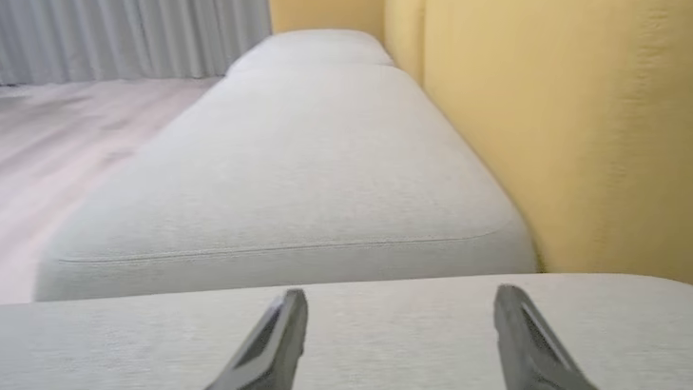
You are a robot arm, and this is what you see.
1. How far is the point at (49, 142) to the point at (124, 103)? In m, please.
Best guess: 0.726 metres.
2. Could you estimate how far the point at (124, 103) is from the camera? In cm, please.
Roughly 284.9 centimetres.
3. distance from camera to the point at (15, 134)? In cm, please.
Close to 232.4 centimetres.
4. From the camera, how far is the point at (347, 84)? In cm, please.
I'd say 111.6 centimetres.
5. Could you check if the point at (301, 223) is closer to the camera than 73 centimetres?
Yes.
